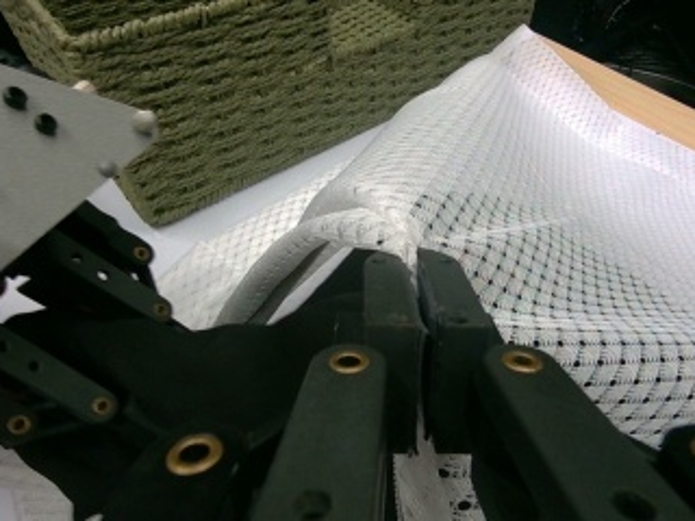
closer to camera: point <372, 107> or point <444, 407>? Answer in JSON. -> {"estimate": "point <444, 407>"}
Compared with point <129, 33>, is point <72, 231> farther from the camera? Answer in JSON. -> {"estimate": false}
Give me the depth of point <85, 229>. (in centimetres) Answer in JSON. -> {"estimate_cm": 17.1}
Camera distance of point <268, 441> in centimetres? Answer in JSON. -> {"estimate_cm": 6.5}
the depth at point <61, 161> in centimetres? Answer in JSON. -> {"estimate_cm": 10.7}
